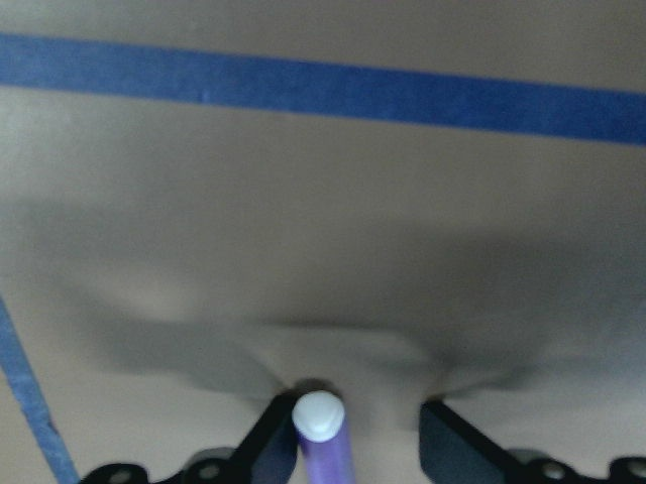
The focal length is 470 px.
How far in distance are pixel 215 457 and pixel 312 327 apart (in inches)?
1.54

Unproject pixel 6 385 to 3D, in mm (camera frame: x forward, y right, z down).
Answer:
(148, -102, 46)

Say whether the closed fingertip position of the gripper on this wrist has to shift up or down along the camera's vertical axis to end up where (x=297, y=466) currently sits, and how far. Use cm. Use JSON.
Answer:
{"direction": "down", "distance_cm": 2.1}

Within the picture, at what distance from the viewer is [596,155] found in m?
0.094

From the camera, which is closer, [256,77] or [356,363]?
[256,77]

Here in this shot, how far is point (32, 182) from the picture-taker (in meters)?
0.104

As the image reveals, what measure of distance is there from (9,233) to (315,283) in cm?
7.6

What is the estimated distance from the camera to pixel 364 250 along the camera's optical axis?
0.111 m

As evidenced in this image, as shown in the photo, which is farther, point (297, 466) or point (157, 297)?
point (297, 466)

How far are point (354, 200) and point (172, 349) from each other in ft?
0.236

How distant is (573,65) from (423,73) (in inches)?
1.06

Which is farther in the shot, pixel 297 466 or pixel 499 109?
pixel 297 466

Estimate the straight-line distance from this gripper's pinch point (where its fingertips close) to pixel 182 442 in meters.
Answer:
0.063

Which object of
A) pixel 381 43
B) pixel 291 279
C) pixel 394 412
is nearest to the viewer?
pixel 381 43

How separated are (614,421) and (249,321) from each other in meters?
0.116

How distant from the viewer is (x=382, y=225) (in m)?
0.106

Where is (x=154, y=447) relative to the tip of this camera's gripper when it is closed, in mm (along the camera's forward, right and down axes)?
(3, -72, 14)

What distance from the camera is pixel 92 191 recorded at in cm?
10.5

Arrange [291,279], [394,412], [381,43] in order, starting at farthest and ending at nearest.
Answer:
1. [394,412]
2. [291,279]
3. [381,43]

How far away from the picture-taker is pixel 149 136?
0.318ft

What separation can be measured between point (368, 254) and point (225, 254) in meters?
0.035

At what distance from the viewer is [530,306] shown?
0.118 metres

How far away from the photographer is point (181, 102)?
92 mm

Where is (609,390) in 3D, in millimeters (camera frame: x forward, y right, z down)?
(135, 82, 43)

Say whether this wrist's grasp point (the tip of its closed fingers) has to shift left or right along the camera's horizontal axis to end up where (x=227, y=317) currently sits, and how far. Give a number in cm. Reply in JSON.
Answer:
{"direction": "left", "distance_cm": 3.9}

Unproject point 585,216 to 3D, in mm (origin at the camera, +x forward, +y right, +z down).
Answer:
(102, 57, -6)

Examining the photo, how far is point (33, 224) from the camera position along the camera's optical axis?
11.1cm
